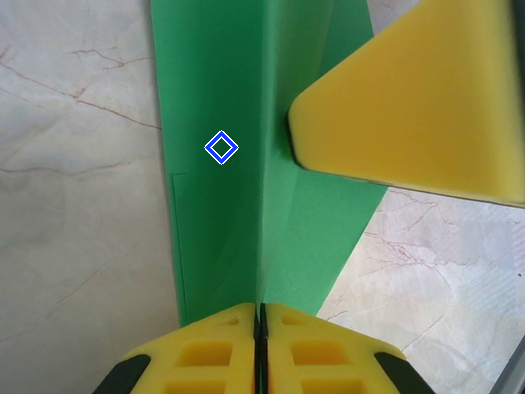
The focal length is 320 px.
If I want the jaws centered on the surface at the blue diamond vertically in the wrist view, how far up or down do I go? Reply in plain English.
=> Offset is 4.4 cm up.
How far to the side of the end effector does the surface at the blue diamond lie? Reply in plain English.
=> For the surface at the blue diamond: 1.1 cm to the left.
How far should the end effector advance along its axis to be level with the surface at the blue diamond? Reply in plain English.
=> Roughly 2.5 cm ahead of the tips.
